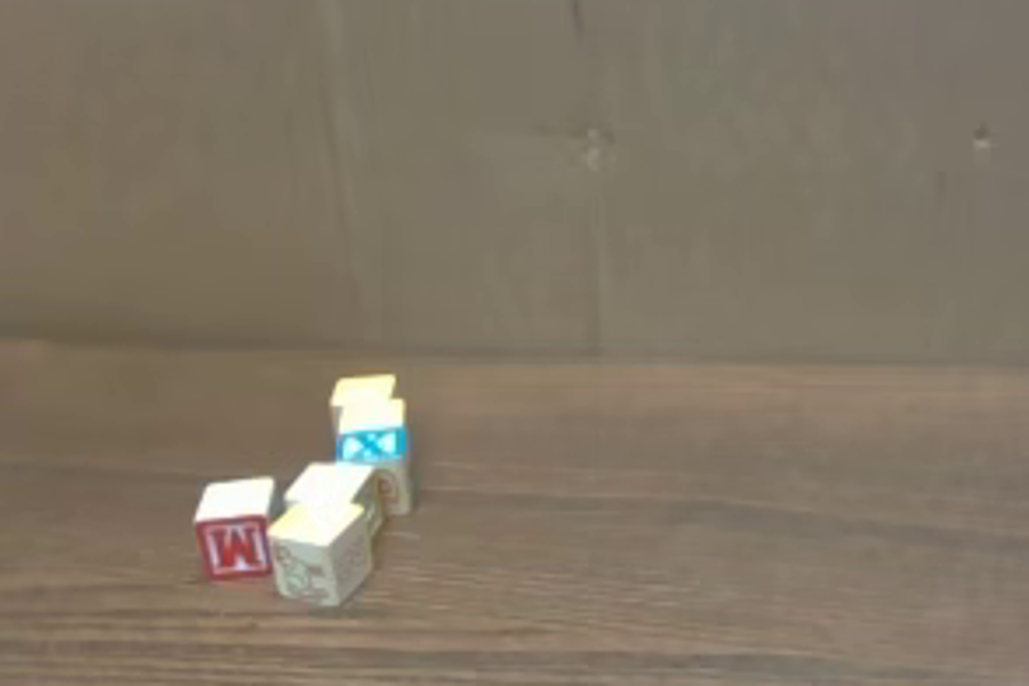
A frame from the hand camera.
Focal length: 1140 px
1. Measure the width of the cream cube located at (323,561) from the image. Answer in centimetres.
3.8 cm
2. What's the range from the camera to the cream cube located at (323,561) in centimetres?
44.4 cm
